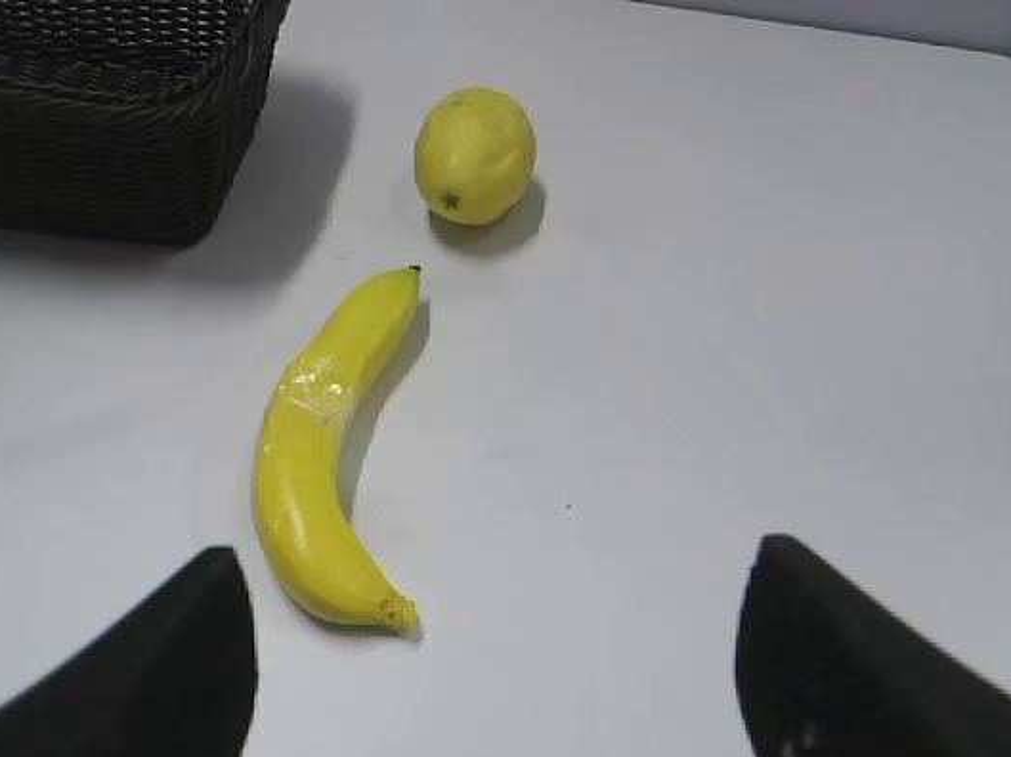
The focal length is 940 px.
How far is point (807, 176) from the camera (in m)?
0.512
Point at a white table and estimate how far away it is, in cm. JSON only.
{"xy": [815, 346], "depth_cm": 44.3}
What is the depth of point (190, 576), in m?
0.108
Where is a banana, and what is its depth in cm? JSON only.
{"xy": [325, 459], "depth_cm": 37.5}
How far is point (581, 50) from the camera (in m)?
0.580
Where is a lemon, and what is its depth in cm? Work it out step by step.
Position in the image: (478, 153)
Opposite edges: (476, 88), (476, 226)
Span in pixels = 226 - 88 = 138 px
Actual span ≈ 6.7 cm
Depth = focal length * actual span / span in pixels = 940 * 6.7 / 138 = 45.6 cm
